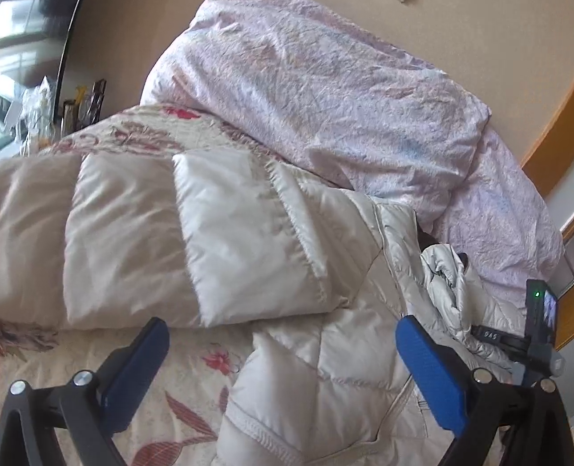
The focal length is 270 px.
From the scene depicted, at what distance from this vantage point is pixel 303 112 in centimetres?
43.6

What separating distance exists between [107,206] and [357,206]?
0.332 metres

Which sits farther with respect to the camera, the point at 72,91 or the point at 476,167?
the point at 72,91

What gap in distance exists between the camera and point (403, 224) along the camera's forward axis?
411 mm

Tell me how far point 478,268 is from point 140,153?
2.250 feet

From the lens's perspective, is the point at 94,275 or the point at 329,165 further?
the point at 329,165

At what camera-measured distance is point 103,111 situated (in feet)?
2.176

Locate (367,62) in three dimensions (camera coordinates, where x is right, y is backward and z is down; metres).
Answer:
(0.147, -0.414, -0.312)

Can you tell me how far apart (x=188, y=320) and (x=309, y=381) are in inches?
3.47

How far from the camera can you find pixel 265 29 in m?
0.405

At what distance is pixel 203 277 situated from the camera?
0.606 ft

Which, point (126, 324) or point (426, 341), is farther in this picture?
point (126, 324)

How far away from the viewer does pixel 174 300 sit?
16.3cm

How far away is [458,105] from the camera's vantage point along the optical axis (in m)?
0.451

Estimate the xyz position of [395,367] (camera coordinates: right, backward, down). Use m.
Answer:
(0.091, -0.195, 0.111)

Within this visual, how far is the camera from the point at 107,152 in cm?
25.9

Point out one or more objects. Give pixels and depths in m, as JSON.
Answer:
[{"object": "crumpled lilac duvet", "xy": [329, 86], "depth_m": 0.443}, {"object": "floral bedspread", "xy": [179, 398], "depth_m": 0.140}]

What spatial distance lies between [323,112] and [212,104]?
19.2 cm
